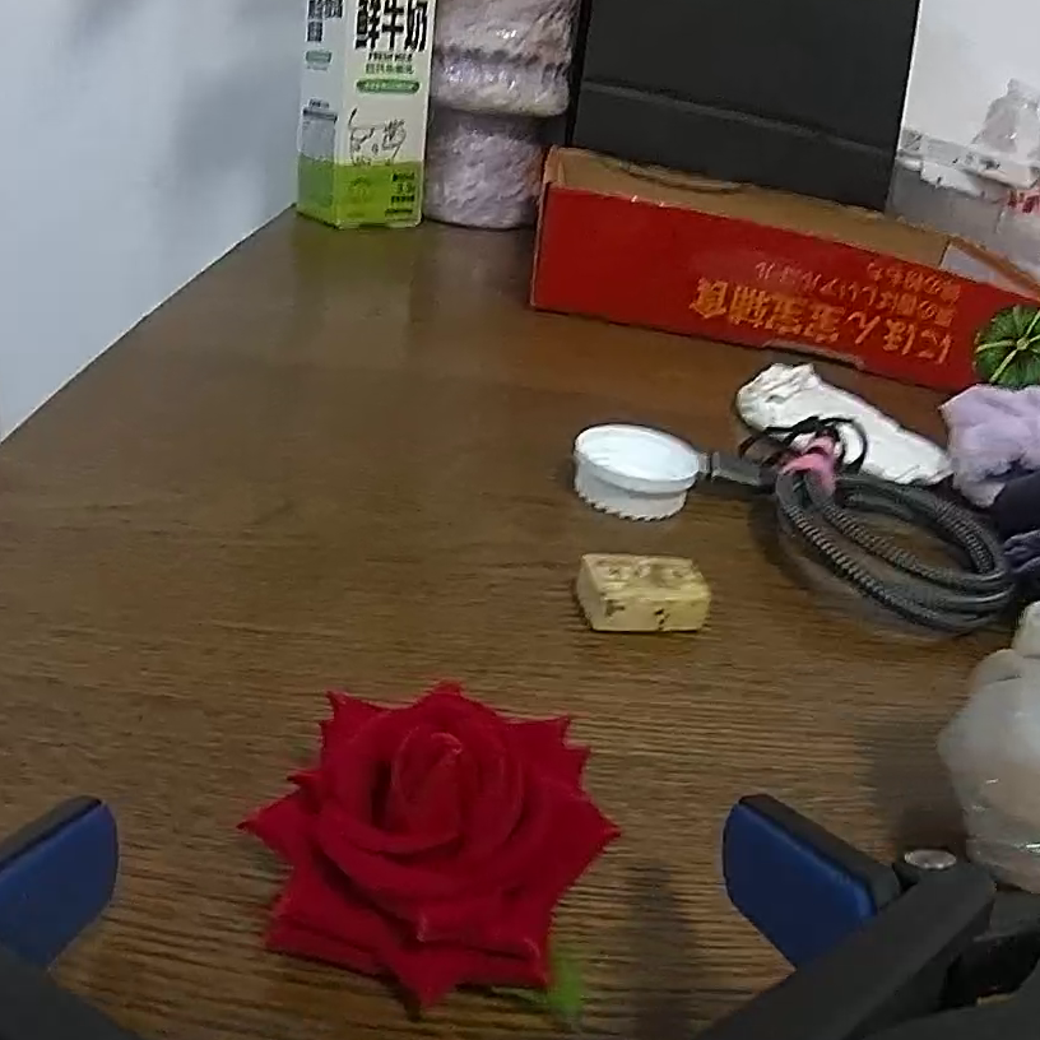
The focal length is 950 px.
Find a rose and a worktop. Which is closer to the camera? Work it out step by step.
Rose: pixel (430, 840), depth ≈ 13.6 cm
Worktop: pixel (236, 512), depth ≈ 28.0 cm
Comparison: 13.6 < 28.0
Closer: rose
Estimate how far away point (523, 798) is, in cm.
14.2
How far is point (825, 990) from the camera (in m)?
0.07
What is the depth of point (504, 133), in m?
0.66
